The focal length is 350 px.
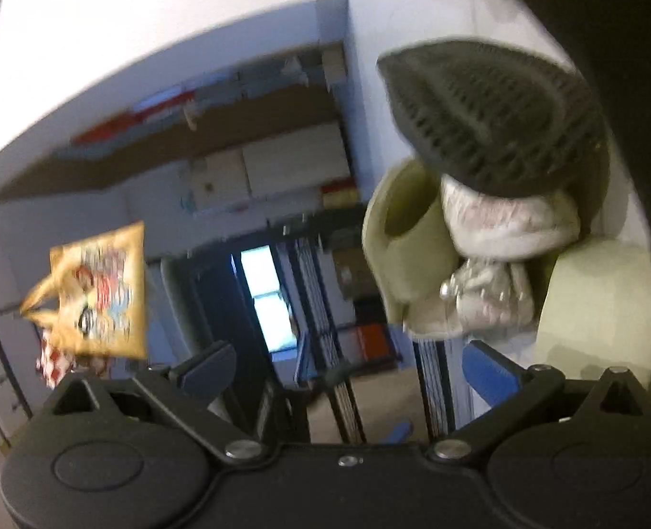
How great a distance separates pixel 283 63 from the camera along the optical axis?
1.317 metres

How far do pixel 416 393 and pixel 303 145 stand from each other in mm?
2048

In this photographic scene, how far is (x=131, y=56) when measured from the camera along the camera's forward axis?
2.843 feet

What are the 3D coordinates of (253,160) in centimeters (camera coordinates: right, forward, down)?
(-57.9, 269.5, -81.9)

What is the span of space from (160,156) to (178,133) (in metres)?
0.241

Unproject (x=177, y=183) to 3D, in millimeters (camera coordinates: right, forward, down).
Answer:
(-1318, 2891, -706)

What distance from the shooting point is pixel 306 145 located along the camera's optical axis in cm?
265.8

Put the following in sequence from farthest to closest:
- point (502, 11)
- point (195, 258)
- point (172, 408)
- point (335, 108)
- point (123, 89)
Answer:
point (335, 108) > point (123, 89) > point (195, 258) > point (502, 11) > point (172, 408)

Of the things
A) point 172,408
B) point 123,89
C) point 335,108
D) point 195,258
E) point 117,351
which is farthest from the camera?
point 335,108

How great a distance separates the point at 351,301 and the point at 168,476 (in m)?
3.150

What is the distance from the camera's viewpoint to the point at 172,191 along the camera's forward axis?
291.3 centimetres

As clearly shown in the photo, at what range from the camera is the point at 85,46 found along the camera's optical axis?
2.736ft

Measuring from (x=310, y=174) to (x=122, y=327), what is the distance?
216.3 cm

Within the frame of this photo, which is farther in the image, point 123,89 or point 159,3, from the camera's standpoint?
point 123,89

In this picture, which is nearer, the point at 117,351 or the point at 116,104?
the point at 117,351

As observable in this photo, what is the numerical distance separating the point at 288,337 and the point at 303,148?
1.859 meters

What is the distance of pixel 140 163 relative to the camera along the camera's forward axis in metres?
2.588

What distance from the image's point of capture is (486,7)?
0.741 ft

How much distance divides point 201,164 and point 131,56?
1859mm

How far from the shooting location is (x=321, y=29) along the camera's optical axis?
3.437 feet

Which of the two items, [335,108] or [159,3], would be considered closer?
[159,3]

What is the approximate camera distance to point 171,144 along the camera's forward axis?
8.446ft

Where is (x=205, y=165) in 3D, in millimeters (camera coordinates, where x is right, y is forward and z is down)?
(-977, 2678, -793)
